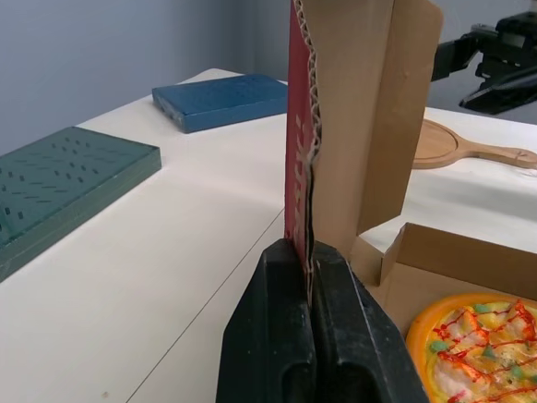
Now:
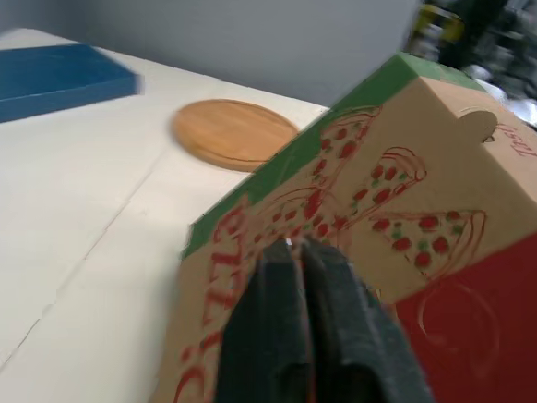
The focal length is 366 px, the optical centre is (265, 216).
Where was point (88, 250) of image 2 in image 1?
[271, 214]
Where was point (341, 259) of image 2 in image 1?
on the gripper
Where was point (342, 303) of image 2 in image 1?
on the gripper
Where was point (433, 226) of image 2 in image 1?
out of view
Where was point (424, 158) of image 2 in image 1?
out of view
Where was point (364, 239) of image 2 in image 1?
out of view
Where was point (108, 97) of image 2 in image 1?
[277, 111]
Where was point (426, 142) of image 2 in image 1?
out of view
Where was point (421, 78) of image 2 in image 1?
out of view
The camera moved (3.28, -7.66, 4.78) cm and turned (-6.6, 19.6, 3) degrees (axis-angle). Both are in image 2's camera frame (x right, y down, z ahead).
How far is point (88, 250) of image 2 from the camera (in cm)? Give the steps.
Same point in image 1: (271, 214)
Lens distortion: small
Corrected for the turn = (271, 214) rotated by (6.6, -19.6, -3) degrees = (140, 173)
Disparity in y = 173 − 250 = -77 px
Pixels from centre = 173 − 216 = -43 px
Depth = (focal length × move down − pixels from centre × move ahead) ÷ disparity = (366 × (-7.66) − (-43) × 4.78) ÷ (-77) = (-2803.56 − (-205.54)) ÷ (-77) = -2598.02 ÷ (-77) = 33.7 cm
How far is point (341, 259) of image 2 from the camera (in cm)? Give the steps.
Same point in image 1: it moves with the camera, so can't triangulate
Depth by eye ≈ 8.0 cm
